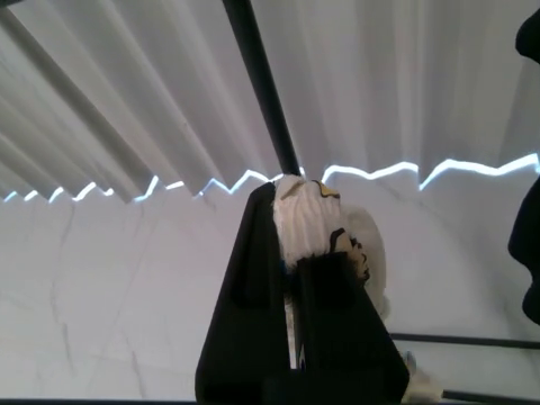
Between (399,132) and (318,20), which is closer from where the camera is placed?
(318,20)

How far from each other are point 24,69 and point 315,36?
981 mm

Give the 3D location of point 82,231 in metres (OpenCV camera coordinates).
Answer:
(-0.914, 0.141, 1.715)

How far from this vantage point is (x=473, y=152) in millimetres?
1349

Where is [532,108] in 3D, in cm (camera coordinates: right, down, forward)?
(79.4, -28.5, 114.2)

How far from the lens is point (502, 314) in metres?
1.066

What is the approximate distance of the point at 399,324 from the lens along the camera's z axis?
1121mm

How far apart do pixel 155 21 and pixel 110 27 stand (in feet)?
0.511

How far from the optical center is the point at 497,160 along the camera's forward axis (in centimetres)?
131.4

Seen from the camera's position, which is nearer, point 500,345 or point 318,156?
point 500,345

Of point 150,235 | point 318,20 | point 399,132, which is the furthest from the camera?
point 150,235

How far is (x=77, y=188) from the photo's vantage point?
1.850 meters

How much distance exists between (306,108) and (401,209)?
497mm

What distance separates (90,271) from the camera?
1.567 metres

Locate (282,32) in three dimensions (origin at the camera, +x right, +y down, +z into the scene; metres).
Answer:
(0.035, -0.478, 1.022)

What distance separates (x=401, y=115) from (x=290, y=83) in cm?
39.5

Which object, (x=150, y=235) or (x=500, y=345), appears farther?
(x=150, y=235)

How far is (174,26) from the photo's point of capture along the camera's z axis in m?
1.067

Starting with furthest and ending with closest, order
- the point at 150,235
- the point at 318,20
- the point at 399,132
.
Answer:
the point at 150,235
the point at 399,132
the point at 318,20

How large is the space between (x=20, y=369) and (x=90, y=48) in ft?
4.169

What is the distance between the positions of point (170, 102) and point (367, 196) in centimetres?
81.3

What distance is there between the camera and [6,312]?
1.573 metres

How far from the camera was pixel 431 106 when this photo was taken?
3.873 feet
